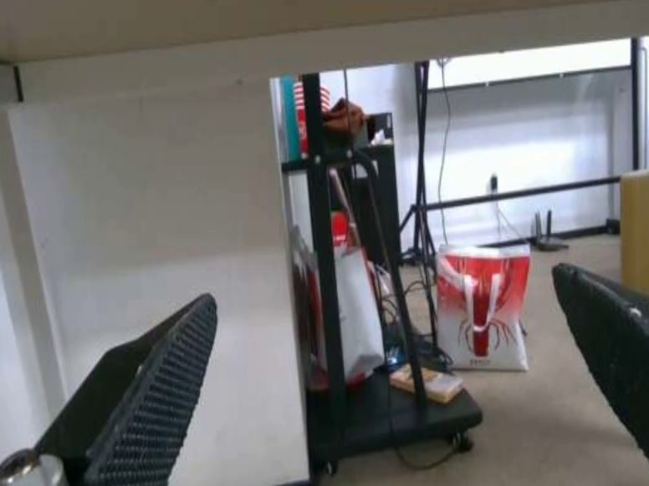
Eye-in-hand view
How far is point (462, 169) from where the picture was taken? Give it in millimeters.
3038
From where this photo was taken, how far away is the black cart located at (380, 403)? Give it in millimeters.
1084
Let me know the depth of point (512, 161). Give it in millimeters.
3041
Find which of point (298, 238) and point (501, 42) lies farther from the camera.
point (298, 238)
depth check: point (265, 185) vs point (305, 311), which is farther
point (305, 311)
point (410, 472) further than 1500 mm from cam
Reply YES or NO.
NO
